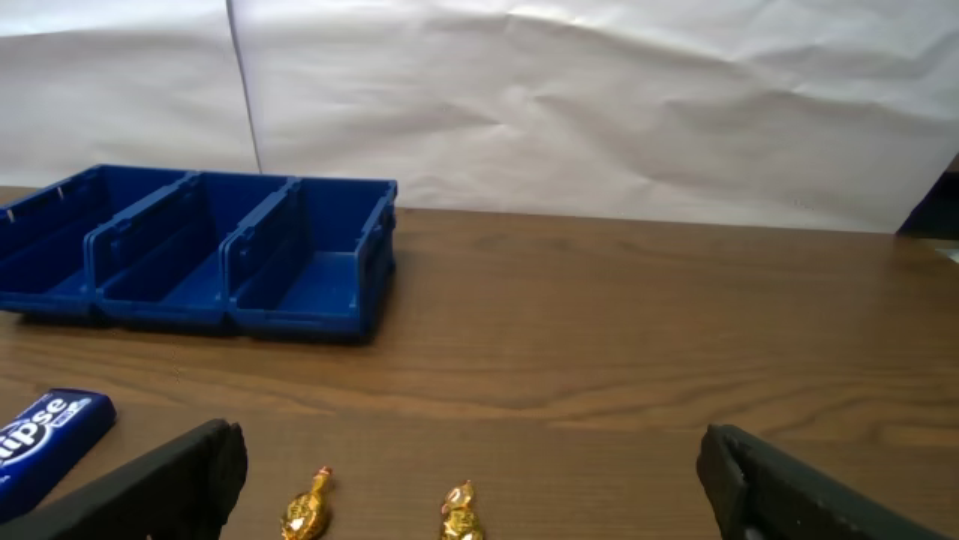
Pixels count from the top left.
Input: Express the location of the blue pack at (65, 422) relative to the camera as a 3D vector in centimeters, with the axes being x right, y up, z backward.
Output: (-23.1, -8.3, -27.3)
